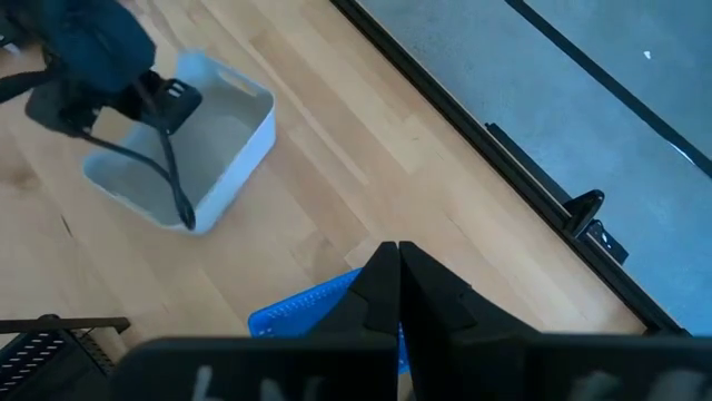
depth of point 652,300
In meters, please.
0.473 meters

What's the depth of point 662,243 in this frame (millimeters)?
1583 millimeters

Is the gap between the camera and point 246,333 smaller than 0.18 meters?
nope

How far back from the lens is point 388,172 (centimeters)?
49.3 centimeters

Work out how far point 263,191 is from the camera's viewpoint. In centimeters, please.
46.7 centimeters

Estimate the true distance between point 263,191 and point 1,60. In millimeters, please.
403 millimeters

